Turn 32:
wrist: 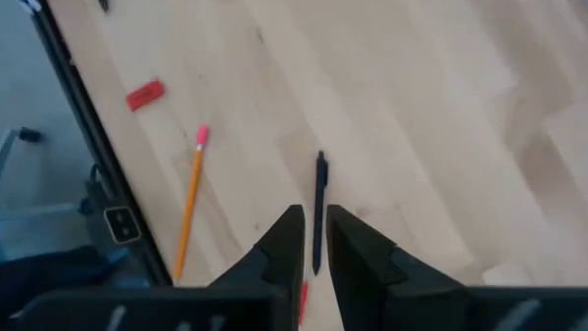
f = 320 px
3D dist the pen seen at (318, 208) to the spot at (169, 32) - 293 millimetres
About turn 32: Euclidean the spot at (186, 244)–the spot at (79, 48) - 299 millimetres
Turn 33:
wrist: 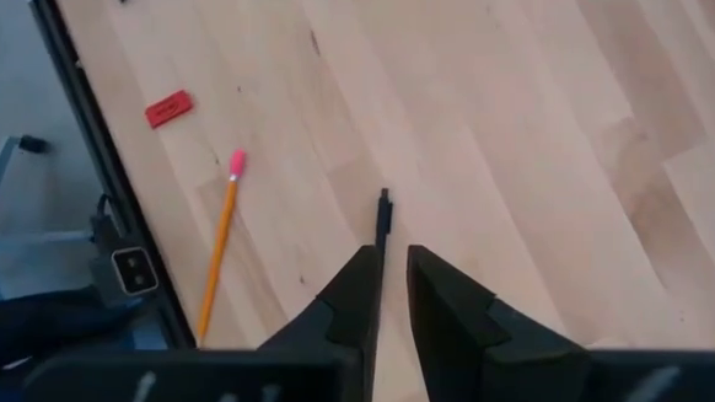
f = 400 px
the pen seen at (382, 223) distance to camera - 380 millimetres
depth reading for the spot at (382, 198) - 381 millimetres
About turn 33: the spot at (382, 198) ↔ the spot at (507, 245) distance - 125 millimetres
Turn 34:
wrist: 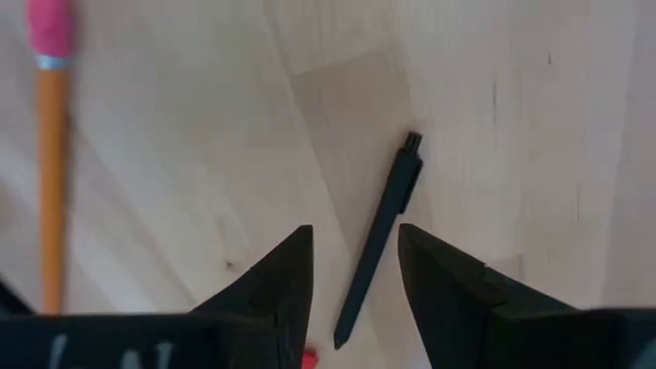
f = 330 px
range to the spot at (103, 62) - 138 millimetres
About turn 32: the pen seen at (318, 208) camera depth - 375 millimetres
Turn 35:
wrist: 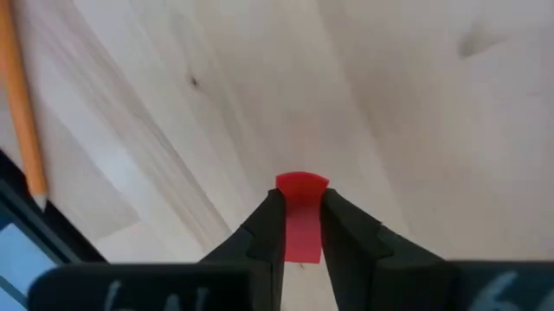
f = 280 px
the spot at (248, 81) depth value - 133 millimetres
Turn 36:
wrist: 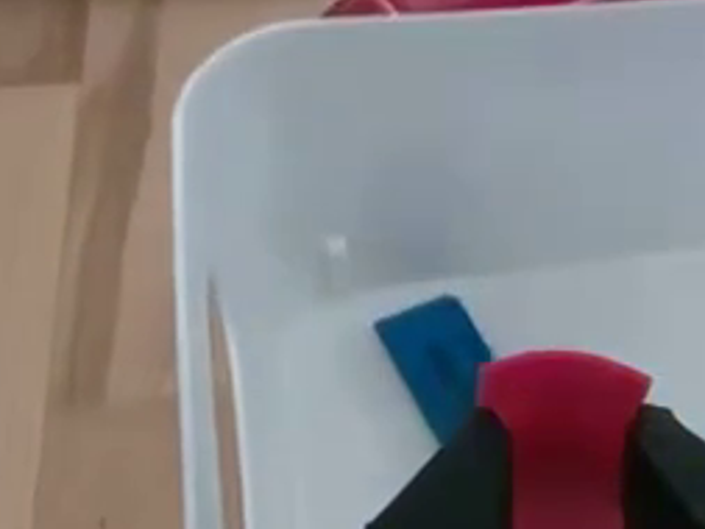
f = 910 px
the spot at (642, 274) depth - 228 millimetres
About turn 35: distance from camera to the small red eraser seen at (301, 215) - 104 millimetres
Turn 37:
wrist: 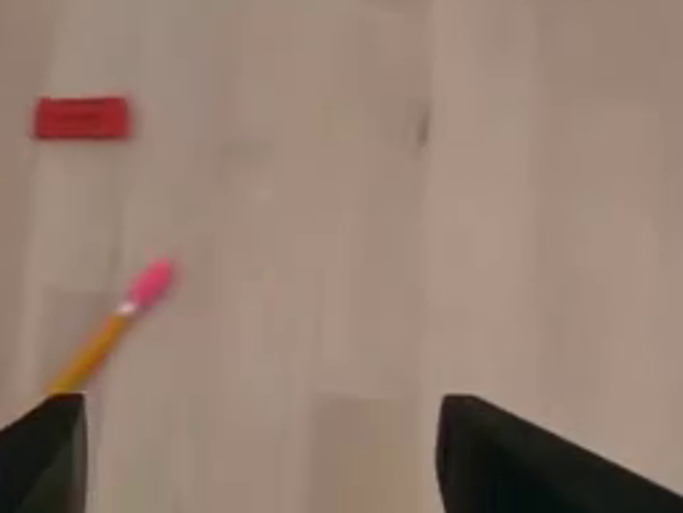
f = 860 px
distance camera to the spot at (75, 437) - 93 millimetres
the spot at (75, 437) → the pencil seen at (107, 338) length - 307 millimetres
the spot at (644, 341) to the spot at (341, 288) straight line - 126 millimetres
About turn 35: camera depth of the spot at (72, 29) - 131 millimetres
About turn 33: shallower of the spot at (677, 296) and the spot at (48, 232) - the spot at (677, 296)
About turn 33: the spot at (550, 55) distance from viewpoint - 372 millimetres
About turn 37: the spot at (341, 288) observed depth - 394 millimetres
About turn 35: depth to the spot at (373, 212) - 155 millimetres
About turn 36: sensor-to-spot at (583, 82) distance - 187 millimetres
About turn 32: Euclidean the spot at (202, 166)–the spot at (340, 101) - 187 millimetres
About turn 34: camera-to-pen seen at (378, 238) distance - 177 millimetres
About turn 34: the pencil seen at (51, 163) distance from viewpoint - 154 millimetres
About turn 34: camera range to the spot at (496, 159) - 161 millimetres
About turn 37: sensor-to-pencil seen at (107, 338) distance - 389 millimetres
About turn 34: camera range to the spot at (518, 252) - 187 millimetres
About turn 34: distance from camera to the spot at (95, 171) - 161 millimetres
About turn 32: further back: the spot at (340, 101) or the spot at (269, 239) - the spot at (340, 101)
